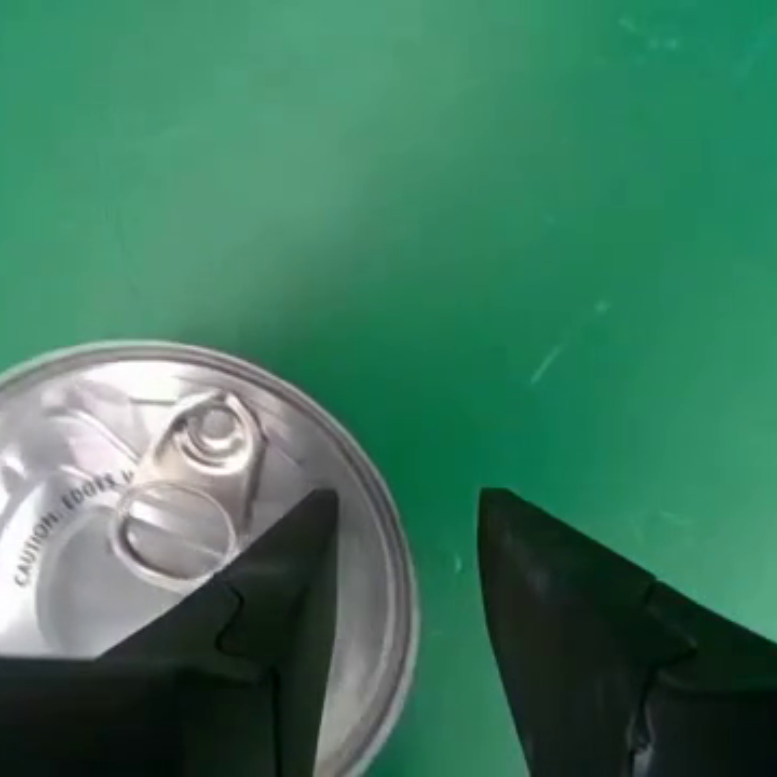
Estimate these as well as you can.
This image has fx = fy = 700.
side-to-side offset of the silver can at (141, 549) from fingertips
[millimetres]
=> 43 mm to the left
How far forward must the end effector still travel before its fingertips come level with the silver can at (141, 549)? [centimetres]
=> 1.1 cm
